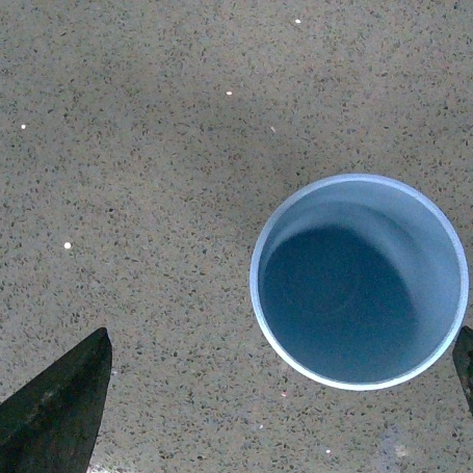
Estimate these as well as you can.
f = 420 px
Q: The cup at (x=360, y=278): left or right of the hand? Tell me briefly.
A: Measured against the claw, the cup at (x=360, y=278) lies right.
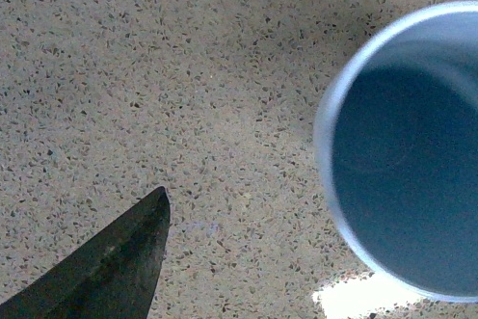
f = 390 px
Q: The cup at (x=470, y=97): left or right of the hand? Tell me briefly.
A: Measured against the claw, the cup at (x=470, y=97) lies right.
